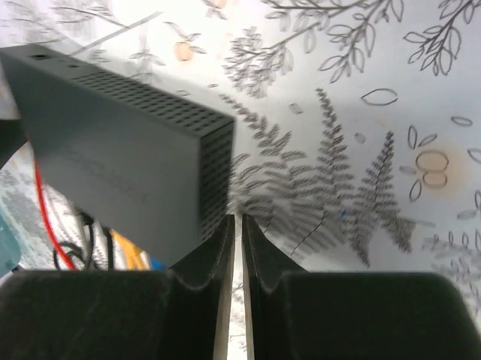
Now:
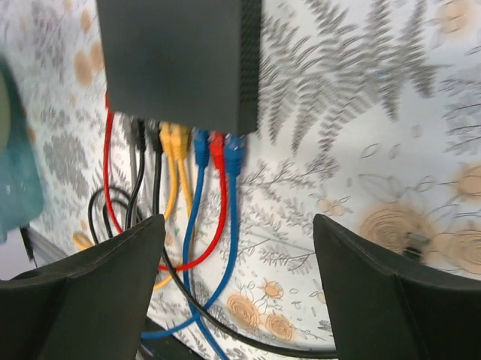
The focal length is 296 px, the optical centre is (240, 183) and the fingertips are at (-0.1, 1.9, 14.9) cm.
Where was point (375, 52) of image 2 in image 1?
[334, 188]
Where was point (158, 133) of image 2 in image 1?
[106, 229]
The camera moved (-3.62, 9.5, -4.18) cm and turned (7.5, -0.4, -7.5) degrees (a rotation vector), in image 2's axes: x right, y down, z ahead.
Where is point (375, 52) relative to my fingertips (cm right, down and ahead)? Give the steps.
In image 1: (334, 188)
Lens distortion: small
Without the rotation = (334, 188) rotated by (-7.5, 0.4, 7.5) degrees = (334, 240)
Parallax in y = 240 - 52 = 188 px
Pixels from centre = 240 - 183 = 57 px
Depth = (focal length * move down - pixels from centre * move ahead) / parallax = (296 * 9.5 - 57 * (-4.18)) / 188 = (2812 - (-238.26)) / 188 = 3050.26 / 188 = 16.2 cm
Right of the camera ≈ 7.5 cm
Down from the camera ≈ -7.3 cm
From the fingertips = (right, down, depth) - fingertips = (7.5, -7.3, 16.2) - (-0.1, 1.9, 14.9) = (7.6, -9.2, 1.3) cm
Is that point where the fingertips would close? no
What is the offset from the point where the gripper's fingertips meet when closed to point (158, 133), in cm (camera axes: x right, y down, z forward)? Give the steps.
In image 1: (106, 229)
Lens distortion: small
Without the rotation = (106, 229) rotated by (-7.5, 0.4, 7.5) degrees = (98, 251)
Parallax in y = 251 - 133 = 118 px
Pixels from centre = 251 - 183 = 68 px
Depth = (focal length * move down - pixels from centre * move ahead) / parallax = (296 * 9.5 - 68 * (-4.18)) / 118 = (2812 - (-284.24)) / 118 = 3096.24 / 118 = 26.2 cm
Right of the camera = (x - centre x) * depth / focal length = (158 - 240) * 26.2 / 296 = -7.3 cm
Down from the camera = (y - centre y) * depth / focal length = (133 - 183) * 26.2 / 296 = -4.4 cm
From the fingertips = (right, down, depth) - fingertips = (-7.3, -4.4, 26.2) - (-0.1, 1.9, 14.9) = (-7.2, -6.3, 11.3) cm
Is that point where the fingertips would close? no
